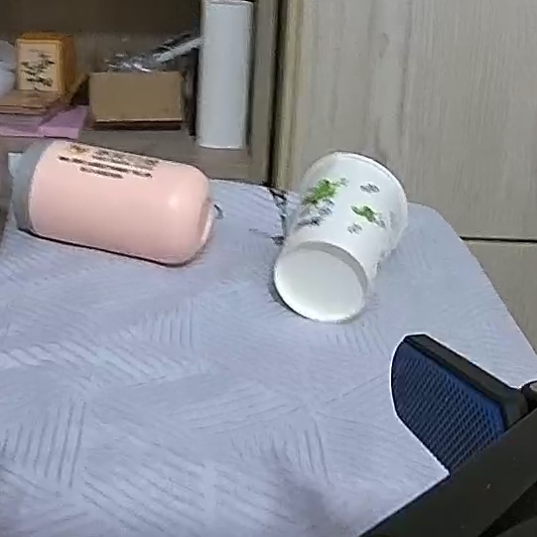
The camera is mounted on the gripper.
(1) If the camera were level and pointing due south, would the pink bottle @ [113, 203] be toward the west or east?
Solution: east
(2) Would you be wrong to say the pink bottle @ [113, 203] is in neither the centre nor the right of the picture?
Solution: no
